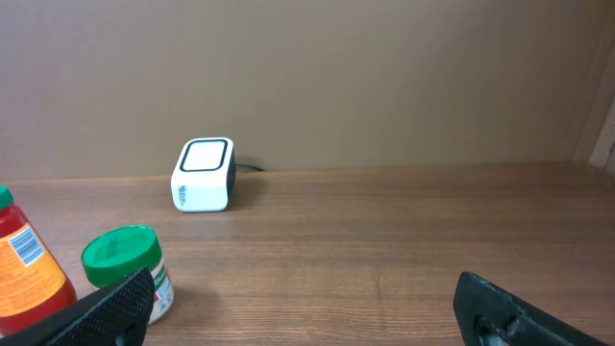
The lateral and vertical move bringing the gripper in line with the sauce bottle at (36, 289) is 239 mm left and 138 mm down.
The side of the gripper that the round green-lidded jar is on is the left.
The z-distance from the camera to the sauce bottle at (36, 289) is 274 mm.
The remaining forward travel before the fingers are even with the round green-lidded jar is 159 mm.
